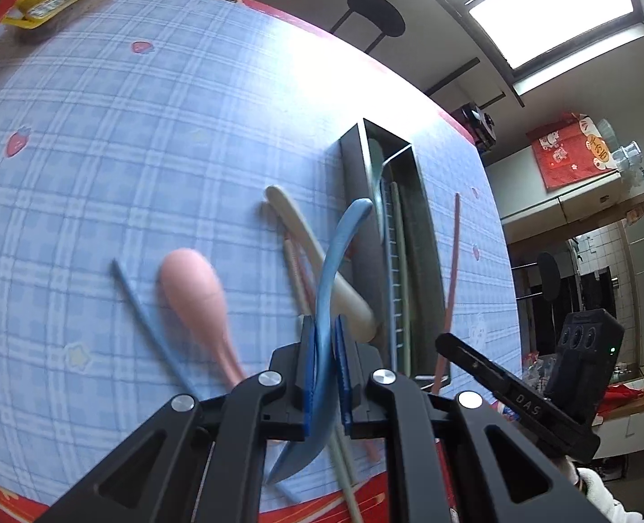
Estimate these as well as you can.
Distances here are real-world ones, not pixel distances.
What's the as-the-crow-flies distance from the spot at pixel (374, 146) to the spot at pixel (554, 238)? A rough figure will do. 2248 millimeters
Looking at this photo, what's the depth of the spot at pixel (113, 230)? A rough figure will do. 146 millimeters
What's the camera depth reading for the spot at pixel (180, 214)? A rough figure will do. 178 millimeters
